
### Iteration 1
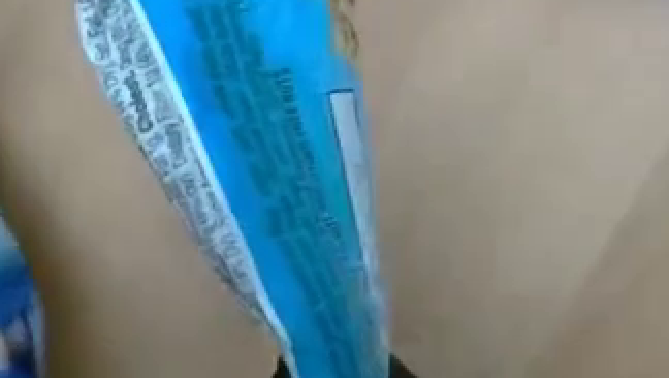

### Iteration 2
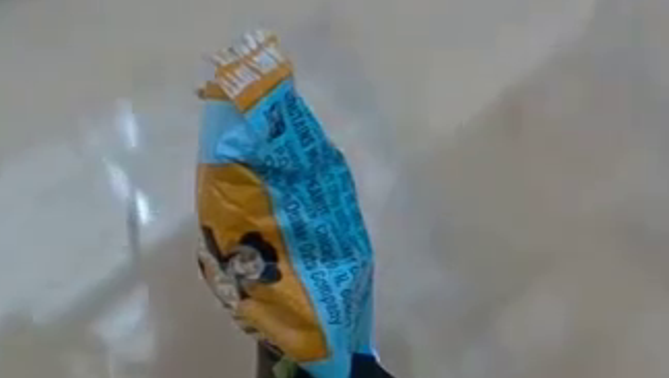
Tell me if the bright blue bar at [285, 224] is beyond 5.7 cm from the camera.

Yes

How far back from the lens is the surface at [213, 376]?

About 17.4 cm

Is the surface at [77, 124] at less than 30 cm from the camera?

Yes

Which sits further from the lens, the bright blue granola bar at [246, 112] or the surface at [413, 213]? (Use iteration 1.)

The surface at [413, 213]

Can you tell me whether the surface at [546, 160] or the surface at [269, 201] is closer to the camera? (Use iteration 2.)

The surface at [269, 201]

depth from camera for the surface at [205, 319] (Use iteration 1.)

About 12.9 cm

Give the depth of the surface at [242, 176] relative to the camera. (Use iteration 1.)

About 8.0 cm

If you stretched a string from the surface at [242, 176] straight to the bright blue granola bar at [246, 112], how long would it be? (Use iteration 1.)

About 0.8 cm

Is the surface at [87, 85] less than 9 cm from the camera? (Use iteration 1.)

No

